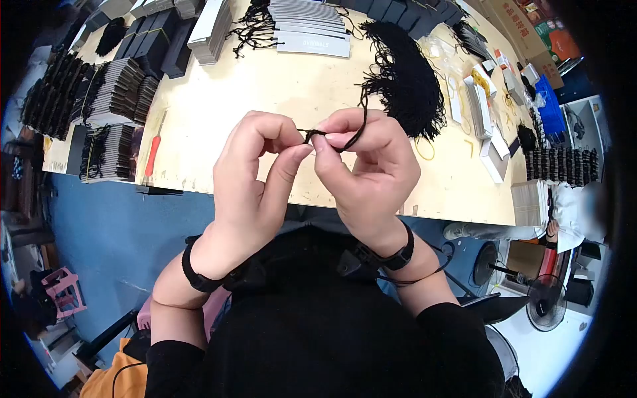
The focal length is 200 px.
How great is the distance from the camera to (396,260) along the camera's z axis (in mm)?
216

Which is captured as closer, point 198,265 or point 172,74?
point 198,265

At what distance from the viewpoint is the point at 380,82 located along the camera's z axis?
0.975ft

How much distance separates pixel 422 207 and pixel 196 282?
1.161ft

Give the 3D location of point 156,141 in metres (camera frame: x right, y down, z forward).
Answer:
(-0.241, -0.091, 0.255)

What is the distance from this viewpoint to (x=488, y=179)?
34.2cm

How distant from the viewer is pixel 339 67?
11.54 inches

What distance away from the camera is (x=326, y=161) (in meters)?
0.133

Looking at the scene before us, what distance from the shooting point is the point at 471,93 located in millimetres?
316

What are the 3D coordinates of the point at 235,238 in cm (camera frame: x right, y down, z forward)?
(-5.5, 3.1, 15.0)

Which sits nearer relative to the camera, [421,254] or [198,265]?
[198,265]

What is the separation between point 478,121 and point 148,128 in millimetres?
666

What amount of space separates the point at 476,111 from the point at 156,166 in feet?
2.142

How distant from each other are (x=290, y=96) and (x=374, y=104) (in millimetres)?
136

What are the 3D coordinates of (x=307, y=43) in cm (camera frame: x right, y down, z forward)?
(0.4, -26.2, 27.4)

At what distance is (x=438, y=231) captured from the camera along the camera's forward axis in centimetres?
115.0

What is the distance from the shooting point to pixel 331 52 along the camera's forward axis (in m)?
0.283

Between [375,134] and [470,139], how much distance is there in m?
0.403

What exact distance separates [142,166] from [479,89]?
0.716 meters

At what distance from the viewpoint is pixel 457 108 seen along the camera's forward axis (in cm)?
32.3
